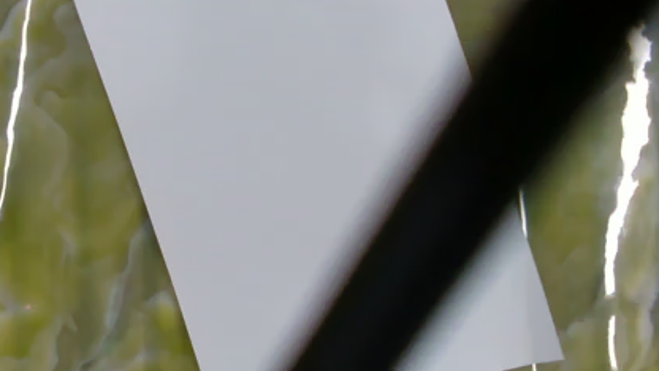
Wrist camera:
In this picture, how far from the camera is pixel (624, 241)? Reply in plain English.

Along the camera's viewing axis, pixel (624, 241) is 46.2 centimeters out.

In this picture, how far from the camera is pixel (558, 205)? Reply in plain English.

Along the camera's viewing axis, pixel (558, 205) is 45.7 centimeters out.

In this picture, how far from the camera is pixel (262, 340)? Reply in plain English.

Along the camera's viewing axis, pixel (262, 340) is 44.1 centimeters out.

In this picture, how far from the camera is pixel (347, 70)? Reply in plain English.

Along the camera's viewing axis, pixel (347, 70) is 44.2 centimeters out.

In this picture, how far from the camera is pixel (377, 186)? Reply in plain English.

Along the camera's viewing axis, pixel (377, 186) is 44.5 centimeters out.

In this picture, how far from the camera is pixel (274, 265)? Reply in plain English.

Along the camera's viewing axis, pixel (274, 265) is 44.1 centimeters out.

